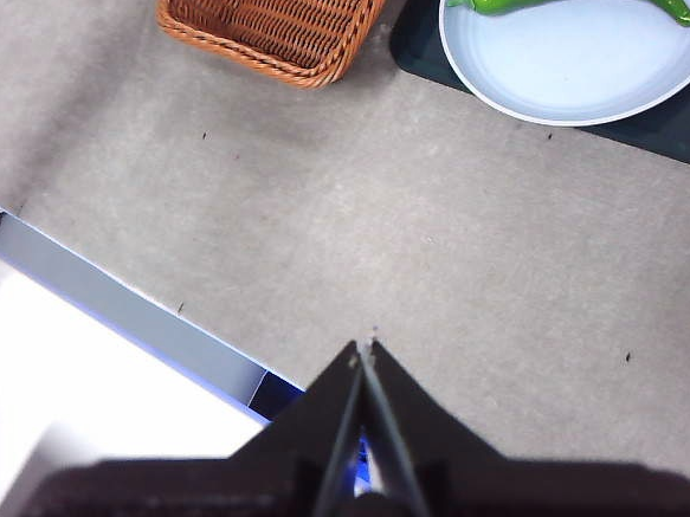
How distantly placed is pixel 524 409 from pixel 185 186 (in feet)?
1.13

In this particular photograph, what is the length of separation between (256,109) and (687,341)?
38.4 centimetres

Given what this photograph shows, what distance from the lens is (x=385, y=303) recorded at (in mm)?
410

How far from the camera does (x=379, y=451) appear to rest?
10.4 centimetres

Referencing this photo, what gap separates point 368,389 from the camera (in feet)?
0.37

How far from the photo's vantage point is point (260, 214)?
46.2cm

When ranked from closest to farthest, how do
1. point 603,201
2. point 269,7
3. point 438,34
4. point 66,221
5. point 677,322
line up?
1. point 677,322
2. point 603,201
3. point 438,34
4. point 269,7
5. point 66,221

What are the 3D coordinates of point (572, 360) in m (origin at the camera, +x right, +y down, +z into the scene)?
(0.154, 0.069, 0.359)

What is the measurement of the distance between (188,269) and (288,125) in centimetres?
15.3

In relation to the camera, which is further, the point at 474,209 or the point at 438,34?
the point at 438,34

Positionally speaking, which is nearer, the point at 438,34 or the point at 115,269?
the point at 438,34

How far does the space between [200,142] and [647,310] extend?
0.39 metres

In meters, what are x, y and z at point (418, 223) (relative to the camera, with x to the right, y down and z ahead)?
(0.057, -0.028, 0.414)

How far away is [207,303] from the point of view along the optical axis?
1.510 feet

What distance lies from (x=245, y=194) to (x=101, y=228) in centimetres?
15.1

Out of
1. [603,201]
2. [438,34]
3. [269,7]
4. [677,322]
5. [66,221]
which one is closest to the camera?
[677,322]

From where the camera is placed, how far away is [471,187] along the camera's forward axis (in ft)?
1.33

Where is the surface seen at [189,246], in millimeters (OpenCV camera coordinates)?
(-137, -11, 478)

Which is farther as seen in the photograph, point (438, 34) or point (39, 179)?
point (39, 179)

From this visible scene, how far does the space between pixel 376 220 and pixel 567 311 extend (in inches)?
6.18

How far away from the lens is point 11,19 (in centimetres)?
62.1

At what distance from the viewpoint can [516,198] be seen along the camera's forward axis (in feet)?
1.29

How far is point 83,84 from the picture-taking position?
56.1cm
